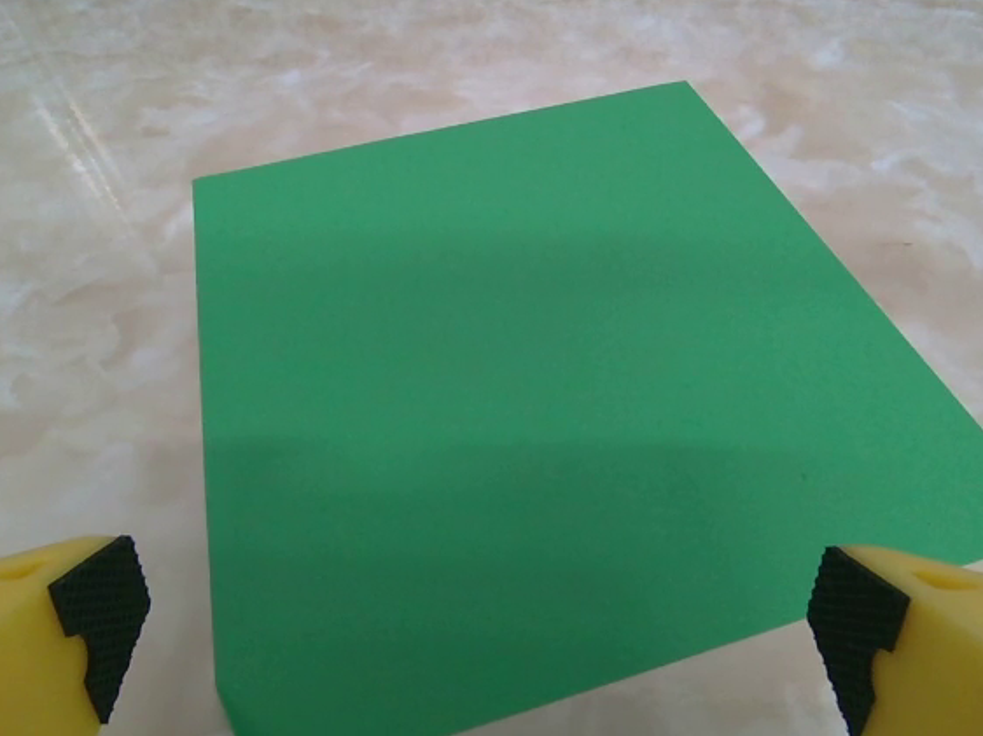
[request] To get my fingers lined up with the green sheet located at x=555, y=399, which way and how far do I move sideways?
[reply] From here, 2.1cm right.
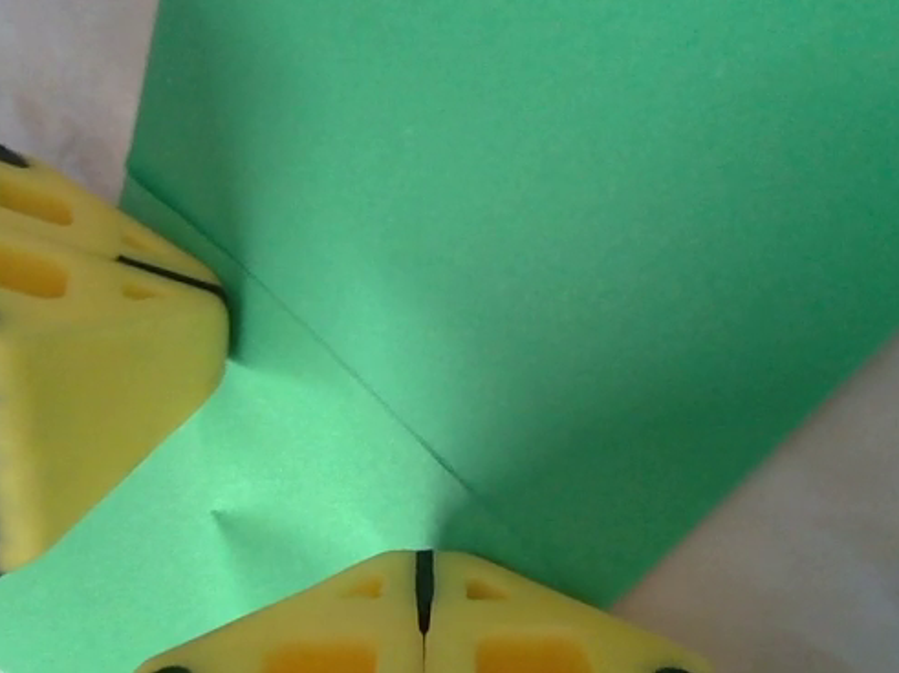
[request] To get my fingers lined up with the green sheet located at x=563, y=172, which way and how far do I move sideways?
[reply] From here, 1.3cm right.
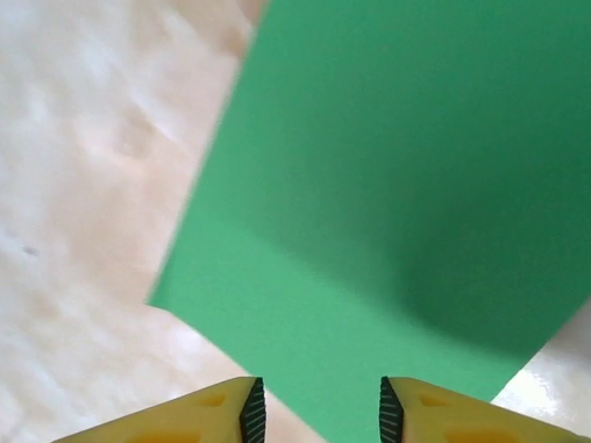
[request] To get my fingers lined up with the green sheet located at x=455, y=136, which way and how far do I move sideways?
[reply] From here, 2.9cm right.
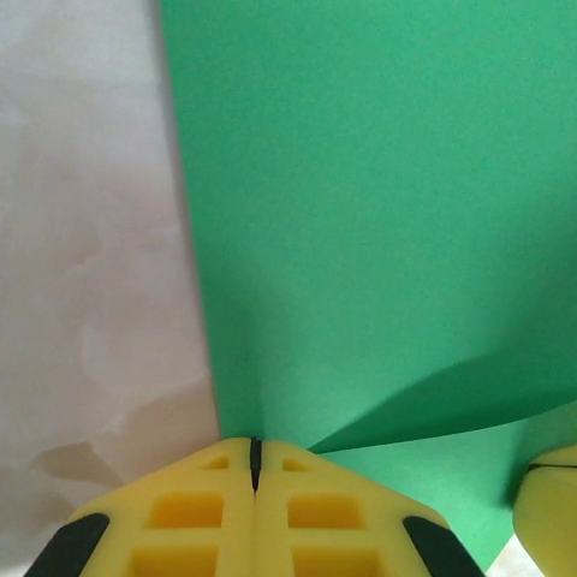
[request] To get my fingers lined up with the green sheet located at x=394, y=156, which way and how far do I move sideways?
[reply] From here, 2.6cm right.
